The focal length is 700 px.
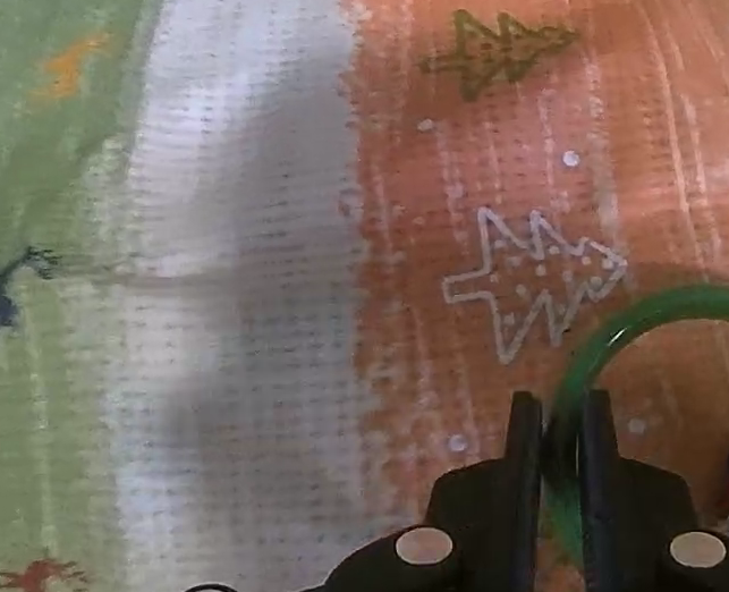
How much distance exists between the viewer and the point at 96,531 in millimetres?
158

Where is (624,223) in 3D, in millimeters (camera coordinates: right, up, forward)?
(60, 17, 152)

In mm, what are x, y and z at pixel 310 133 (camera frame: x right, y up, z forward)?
(-15, 42, 179)

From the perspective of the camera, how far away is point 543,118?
6.50 inches

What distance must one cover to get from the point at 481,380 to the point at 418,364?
0.047 ft

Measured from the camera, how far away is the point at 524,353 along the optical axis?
0.150 meters

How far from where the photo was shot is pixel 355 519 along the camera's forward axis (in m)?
0.145

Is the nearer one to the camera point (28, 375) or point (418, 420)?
point (418, 420)

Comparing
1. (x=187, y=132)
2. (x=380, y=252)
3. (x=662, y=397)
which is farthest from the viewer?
(x=187, y=132)

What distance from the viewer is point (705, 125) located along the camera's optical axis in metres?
0.153

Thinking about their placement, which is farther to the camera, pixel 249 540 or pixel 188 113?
pixel 188 113

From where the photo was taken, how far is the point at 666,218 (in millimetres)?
150

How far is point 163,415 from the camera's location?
0.162 meters

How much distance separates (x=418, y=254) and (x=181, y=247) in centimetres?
6.2

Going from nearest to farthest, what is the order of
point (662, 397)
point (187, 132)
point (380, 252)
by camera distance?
point (662, 397) → point (380, 252) → point (187, 132)

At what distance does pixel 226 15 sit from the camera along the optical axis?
0.201 metres

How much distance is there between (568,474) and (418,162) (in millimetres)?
88

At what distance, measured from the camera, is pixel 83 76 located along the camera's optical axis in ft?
0.686

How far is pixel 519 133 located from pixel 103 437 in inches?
5.07

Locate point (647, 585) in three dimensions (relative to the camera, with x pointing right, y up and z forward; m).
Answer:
(0.031, -0.034, 0.071)

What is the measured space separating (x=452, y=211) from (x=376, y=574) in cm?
10.4

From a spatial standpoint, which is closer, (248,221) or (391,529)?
(391,529)

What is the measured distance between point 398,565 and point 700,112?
0.442 ft
